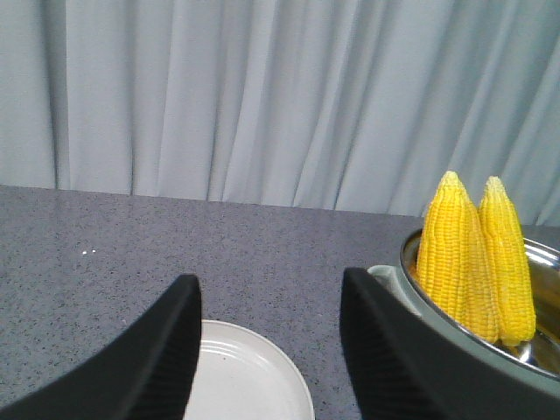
What's the camera's distance to the white plate seen at [253, 385]? Answer: 16.6 inches or so.
camera to pixel [408, 320] distance pls Answer: That's 3.6 inches.
Check whether the distance from the camera to pixel [437, 137] is below 15 inches. Answer: No
